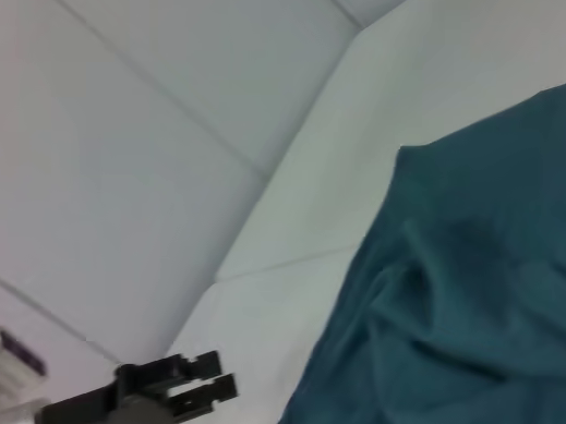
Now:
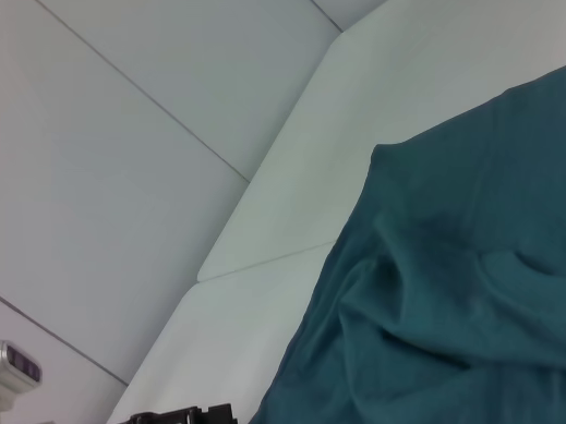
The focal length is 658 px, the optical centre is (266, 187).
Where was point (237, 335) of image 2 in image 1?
[258, 336]
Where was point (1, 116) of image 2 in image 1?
[22, 111]
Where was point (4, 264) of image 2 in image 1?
[24, 260]
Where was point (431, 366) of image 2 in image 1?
[465, 378]
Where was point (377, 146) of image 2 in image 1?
[402, 148]
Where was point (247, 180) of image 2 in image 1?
[265, 179]
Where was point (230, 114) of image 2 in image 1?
[249, 112]
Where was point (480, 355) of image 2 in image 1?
[518, 369]
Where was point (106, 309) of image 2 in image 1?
[124, 306]
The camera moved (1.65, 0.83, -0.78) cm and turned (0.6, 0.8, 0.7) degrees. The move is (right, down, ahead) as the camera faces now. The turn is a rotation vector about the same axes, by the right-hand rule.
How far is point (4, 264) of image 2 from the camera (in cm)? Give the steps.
In image 1: (24, 260)
Lens distortion: small
Corrected for the turn = (24, 260) rotated by (-0.6, -0.8, -0.7) degrees = (14, 270)
Parallax in x = 14 − 4 = 10 px
Pixels from centre = 14 − 266 = -252 px
Depth = (focal length × move right − pixels from centre × move ahead) / parallax = (658 × 1.65 − (-252) × (-0.78)) / 10 = (1085.7 − 196.56) / 10 = 889.14 / 10 = 88.9 cm
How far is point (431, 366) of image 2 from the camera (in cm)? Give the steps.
In image 1: (465, 378)
Lens distortion: small
Corrected for the turn = (465, 378) rotated by (-0.6, -0.8, -0.7) degrees = (458, 382)
Parallax in x = 458 − 431 = 27 px
Pixels from centre = 458 − 266 = 192 px
Depth = (focal length × move right − pixels from centre × move ahead) / parallax = (658 × 1.65 − 192 × (-0.78)) / 27 = (1085.7 − (-149.76)) / 27 = 1235.46 / 27 = 45.8 cm
